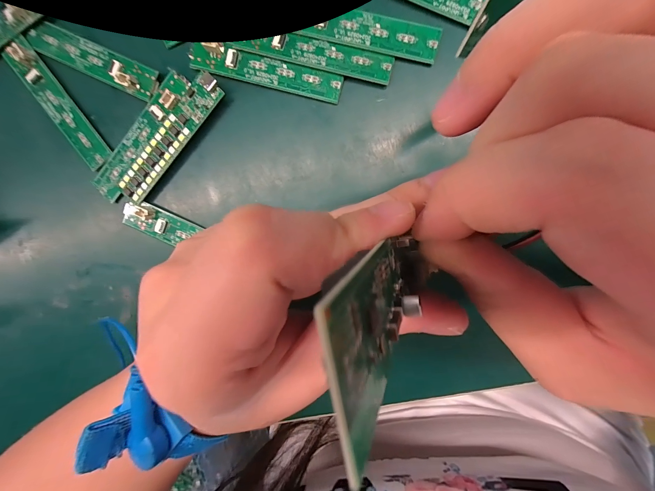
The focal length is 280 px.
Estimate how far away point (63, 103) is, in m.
0.162
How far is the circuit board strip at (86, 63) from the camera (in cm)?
15.9
